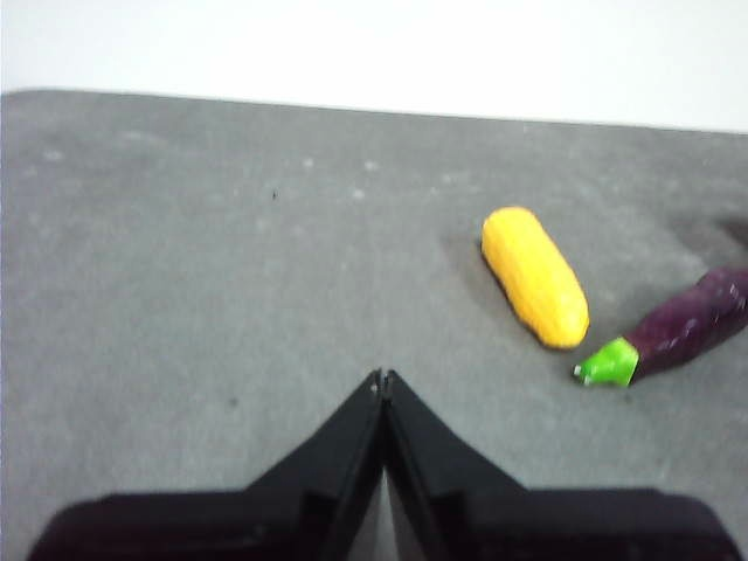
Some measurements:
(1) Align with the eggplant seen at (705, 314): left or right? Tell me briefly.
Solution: Right, I think.
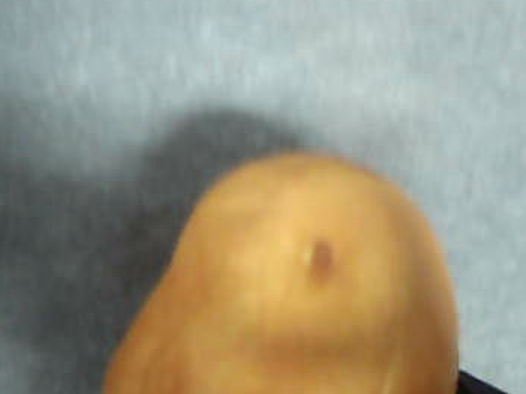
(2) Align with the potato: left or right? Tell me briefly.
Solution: Right, I think.
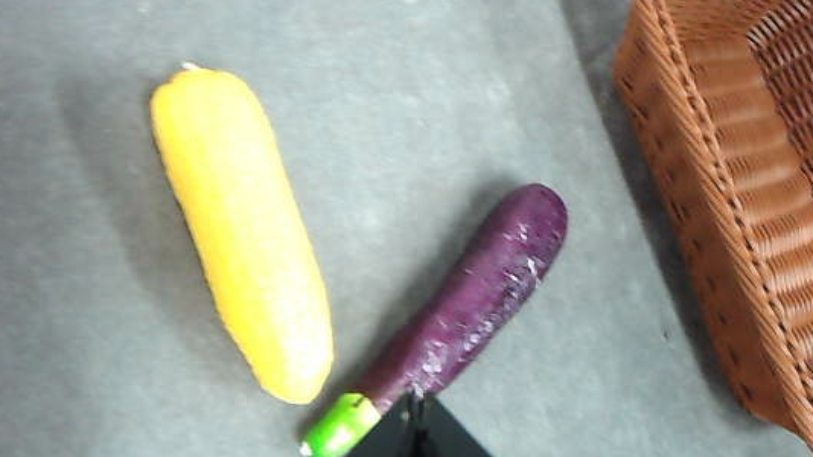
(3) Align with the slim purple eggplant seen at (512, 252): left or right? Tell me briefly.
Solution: Right, I think.
